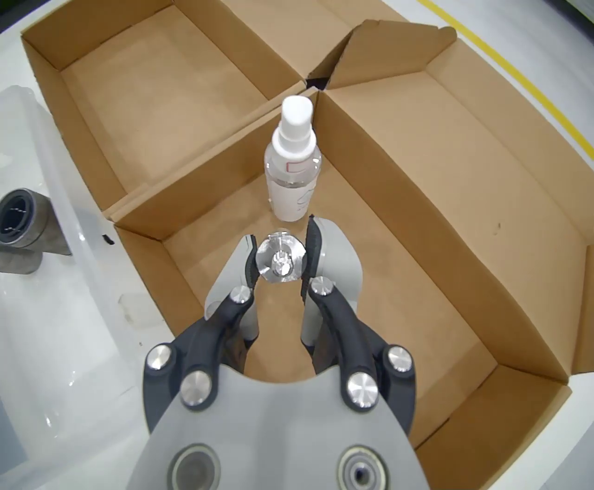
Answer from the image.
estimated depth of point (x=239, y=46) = 25 cm
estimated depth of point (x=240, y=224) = 24 cm
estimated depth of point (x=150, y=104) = 28 cm
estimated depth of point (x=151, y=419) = 6 cm
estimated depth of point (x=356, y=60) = 20 cm
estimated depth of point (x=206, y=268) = 23 cm
